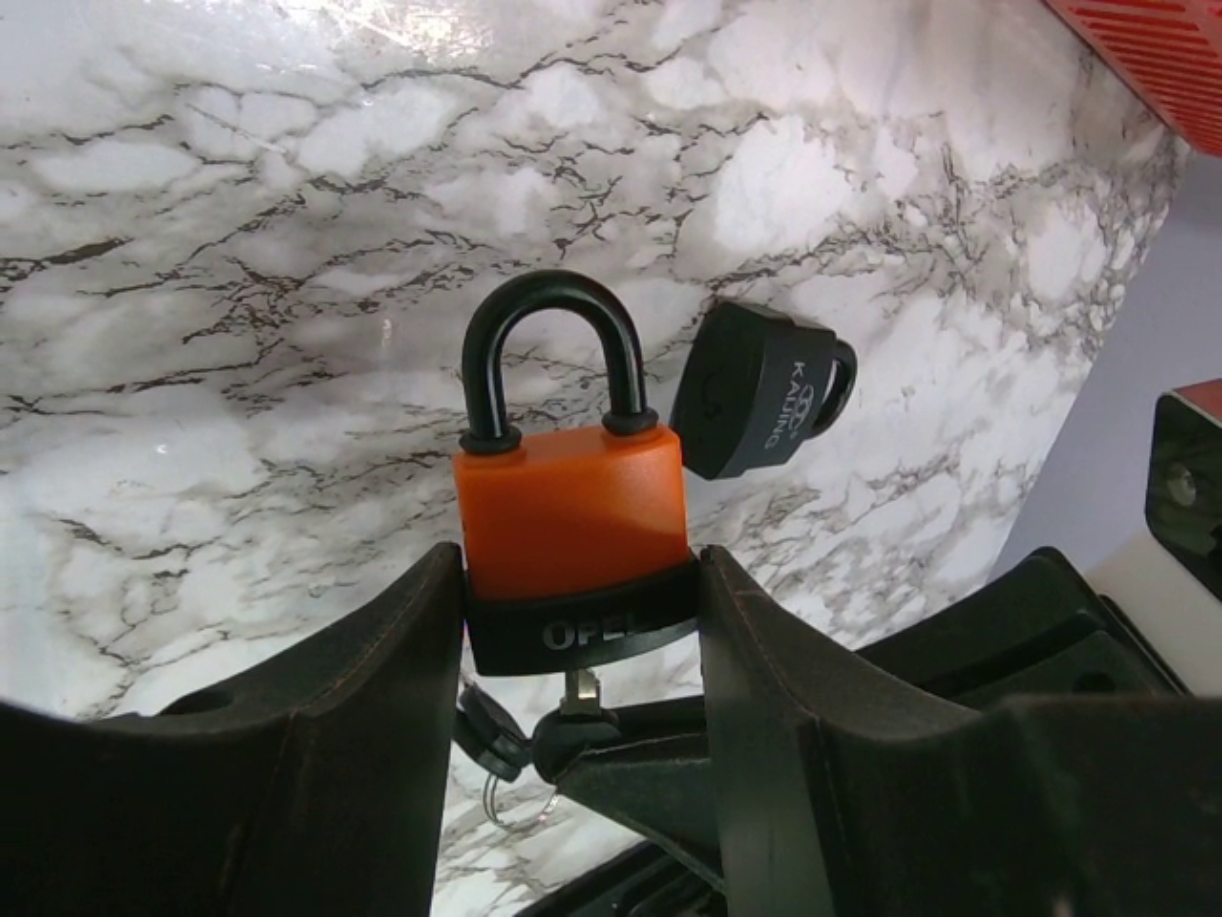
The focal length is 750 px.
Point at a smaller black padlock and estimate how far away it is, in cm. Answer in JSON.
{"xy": [770, 377], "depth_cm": 23.5}
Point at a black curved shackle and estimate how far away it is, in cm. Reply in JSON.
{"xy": [537, 291], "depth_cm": 11.9}
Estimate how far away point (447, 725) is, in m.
0.120
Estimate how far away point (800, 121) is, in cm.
23.2
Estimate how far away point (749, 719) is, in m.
0.085
